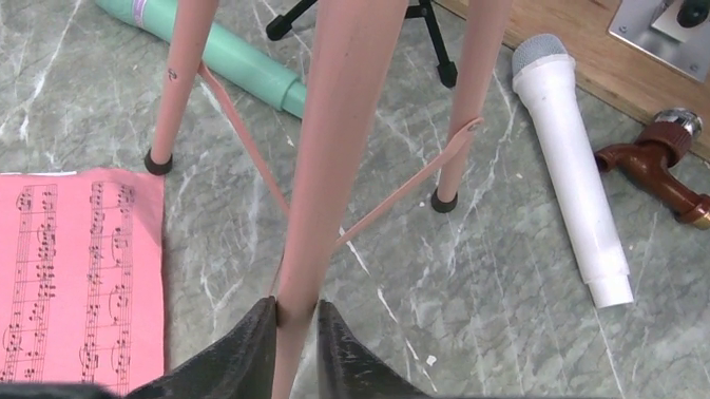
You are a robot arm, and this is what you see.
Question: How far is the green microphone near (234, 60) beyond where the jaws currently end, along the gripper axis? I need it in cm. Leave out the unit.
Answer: 26.3

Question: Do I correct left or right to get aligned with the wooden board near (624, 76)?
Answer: right

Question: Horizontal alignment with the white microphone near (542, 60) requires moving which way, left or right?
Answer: right

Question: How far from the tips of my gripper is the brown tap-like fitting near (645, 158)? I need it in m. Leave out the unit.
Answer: 0.375

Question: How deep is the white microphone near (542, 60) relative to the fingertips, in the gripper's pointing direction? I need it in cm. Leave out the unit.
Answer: 27.9

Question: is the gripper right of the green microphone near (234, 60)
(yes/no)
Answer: yes

